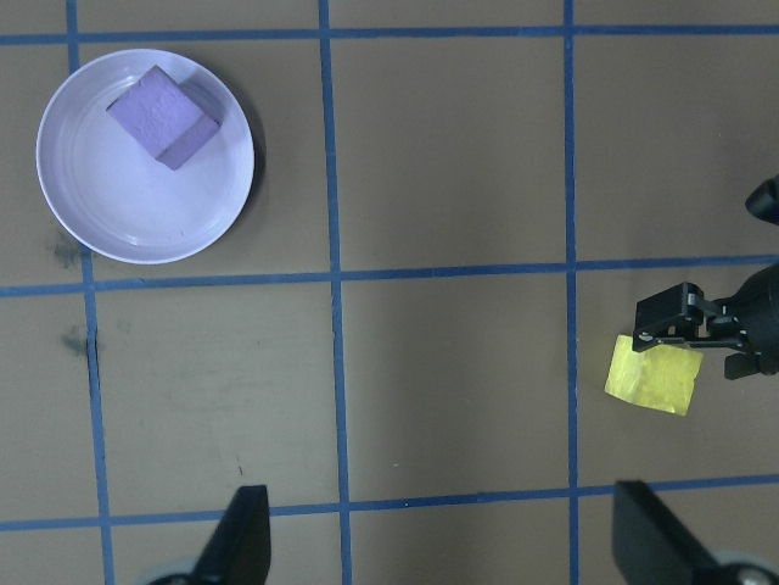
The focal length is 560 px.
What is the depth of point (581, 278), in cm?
57.6
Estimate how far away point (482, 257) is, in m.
0.570
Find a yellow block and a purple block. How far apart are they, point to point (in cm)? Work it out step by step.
Yellow block: pixel (653, 378), depth ≈ 52.4 cm
Purple block: pixel (158, 115), depth ≈ 48.7 cm
Gap across the image ≈ 50.2 cm
Depth gap = 52.4 - 48.7 = 3.7 cm
Straight-line distance = √(gap across the image² + depth gap²) = √(50.2² + 3.7²) = 50.3 cm
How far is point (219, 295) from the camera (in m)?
0.557
